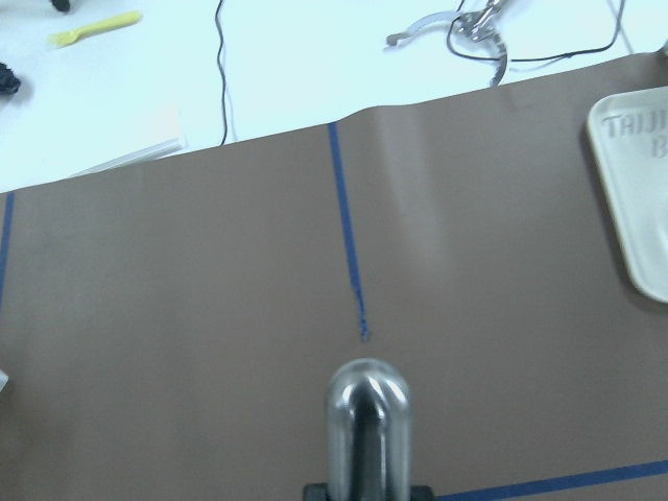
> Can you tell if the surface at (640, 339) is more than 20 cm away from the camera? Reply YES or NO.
YES
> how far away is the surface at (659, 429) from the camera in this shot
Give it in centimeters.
Approx. 41.2 cm
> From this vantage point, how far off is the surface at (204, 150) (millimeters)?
Approx. 574 mm
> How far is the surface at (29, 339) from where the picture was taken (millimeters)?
Approx. 525 mm
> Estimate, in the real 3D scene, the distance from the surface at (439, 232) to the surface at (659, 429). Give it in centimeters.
Approx. 25.6 cm
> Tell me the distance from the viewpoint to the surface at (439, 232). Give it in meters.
Approx. 0.499 m
